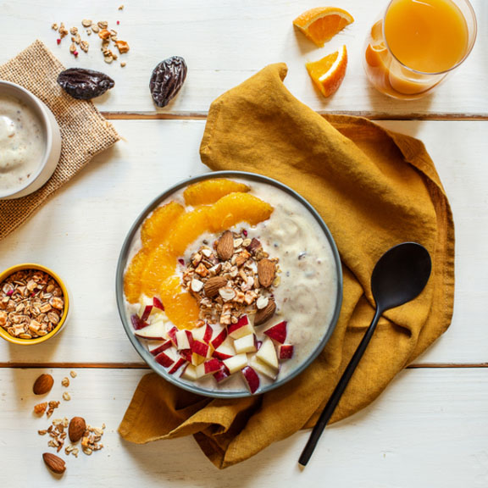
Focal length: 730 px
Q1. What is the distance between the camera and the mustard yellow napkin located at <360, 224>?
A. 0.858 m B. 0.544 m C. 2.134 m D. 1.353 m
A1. B.

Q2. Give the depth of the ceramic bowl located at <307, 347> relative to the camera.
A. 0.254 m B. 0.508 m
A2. B.

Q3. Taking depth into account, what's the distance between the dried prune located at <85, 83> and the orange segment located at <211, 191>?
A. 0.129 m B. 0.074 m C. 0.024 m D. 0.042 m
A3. A.

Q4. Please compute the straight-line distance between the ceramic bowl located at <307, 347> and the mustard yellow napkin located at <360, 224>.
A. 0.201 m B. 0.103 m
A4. B.

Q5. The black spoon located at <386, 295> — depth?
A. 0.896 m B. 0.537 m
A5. B.

